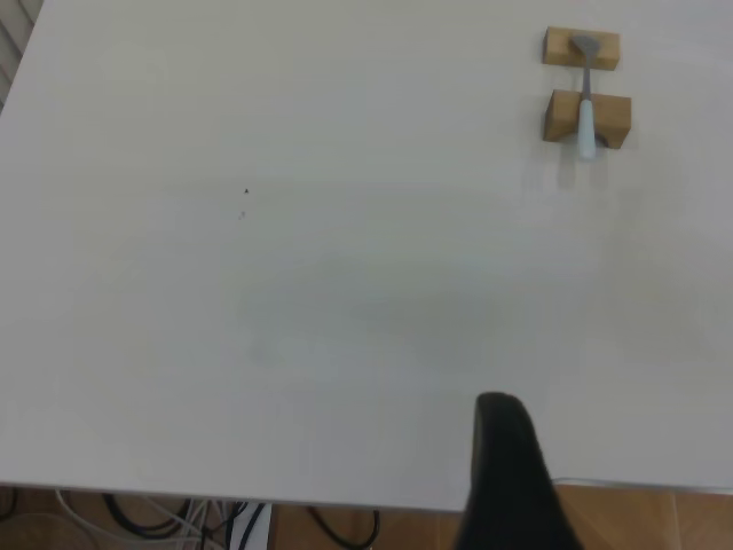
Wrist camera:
Q: the surface at (x=105, y=173) further from lens than the surface at (x=144, y=469)
A: yep
Q: Estimate how far from the lens the surface at (x=419, y=152) is. Report lengths in mm. Leave out the unit.
A: 574
Q: Estimate depth: the surface at (x=455, y=141). Report lengths in mm. Leave out the unit.
A: 578
Q: Is the surface at (x=469, y=447) or the surface at (x=513, y=175) the nearer one?
A: surface at (x=469, y=447)
Q: The surface at (x=85, y=237) is less than 1000mm from camera, true?
A: yep
Q: need distance the surface at (x=144, y=469) to the surface at (x=469, y=447)
Report lengths in mm. Leave out the unit.
A: 408
